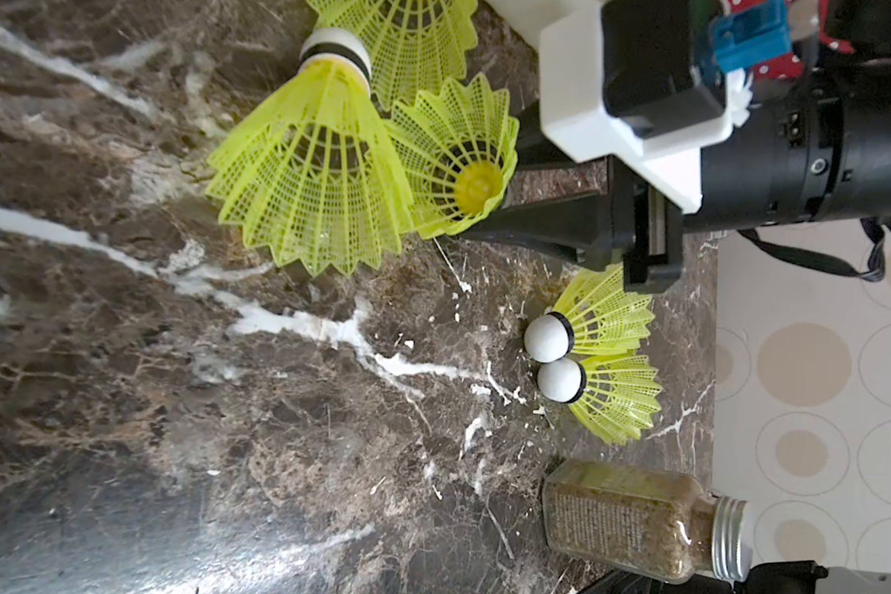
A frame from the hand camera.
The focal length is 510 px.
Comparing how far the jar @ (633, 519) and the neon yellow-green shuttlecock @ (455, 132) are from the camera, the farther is the jar.
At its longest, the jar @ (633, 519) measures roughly 11.1 centimeters.
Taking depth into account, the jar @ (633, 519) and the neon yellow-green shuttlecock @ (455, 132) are 22.2 centimeters apart.
